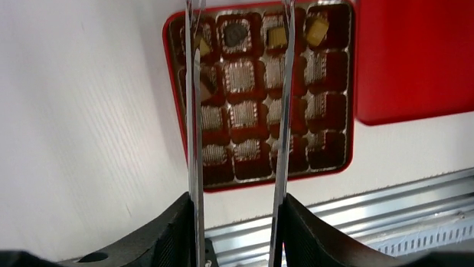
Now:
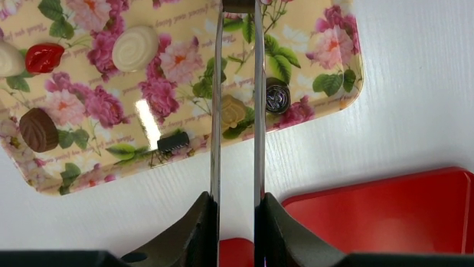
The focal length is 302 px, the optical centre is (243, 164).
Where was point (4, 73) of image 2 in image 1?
out of view
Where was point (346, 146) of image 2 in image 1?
out of view
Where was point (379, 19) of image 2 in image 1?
out of view
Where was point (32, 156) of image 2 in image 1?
out of view
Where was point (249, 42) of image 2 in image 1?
out of view
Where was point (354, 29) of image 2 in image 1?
out of view
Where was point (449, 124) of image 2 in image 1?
out of view
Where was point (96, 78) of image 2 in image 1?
out of view
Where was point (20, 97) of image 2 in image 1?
out of view
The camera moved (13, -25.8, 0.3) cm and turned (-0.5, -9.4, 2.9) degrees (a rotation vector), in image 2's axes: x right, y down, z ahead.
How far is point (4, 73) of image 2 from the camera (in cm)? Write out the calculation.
Same point in image 1: out of view, so can't triangulate
Depth by eye ≈ 22.9 cm
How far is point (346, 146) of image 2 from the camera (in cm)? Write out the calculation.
Same point in image 1: out of view, so can't triangulate
Depth by eye ≈ 26.3 cm
